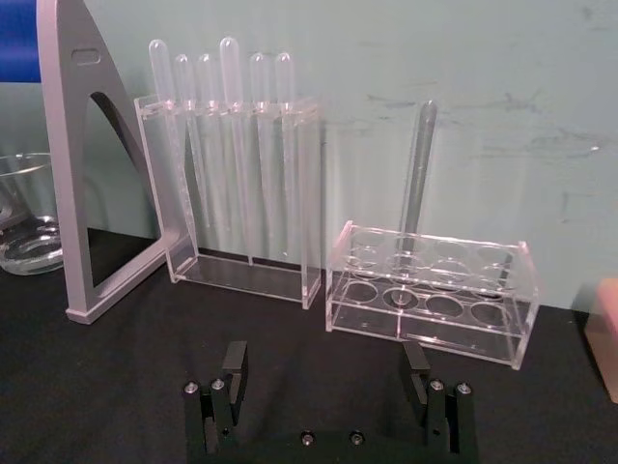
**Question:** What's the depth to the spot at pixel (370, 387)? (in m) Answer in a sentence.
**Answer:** The distance from the camera to the spot at pixel (370, 387) is 0.280 m.

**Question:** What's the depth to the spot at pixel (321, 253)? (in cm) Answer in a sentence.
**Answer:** The z-distance from the camera to the spot at pixel (321, 253) is 41.9 cm.

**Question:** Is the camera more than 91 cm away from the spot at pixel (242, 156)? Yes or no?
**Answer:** no

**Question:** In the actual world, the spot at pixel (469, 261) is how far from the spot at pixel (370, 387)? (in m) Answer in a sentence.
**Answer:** The distance from the spot at pixel (469, 261) to the spot at pixel (370, 387) is 0.152 m.

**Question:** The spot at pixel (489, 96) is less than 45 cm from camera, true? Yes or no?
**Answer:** yes

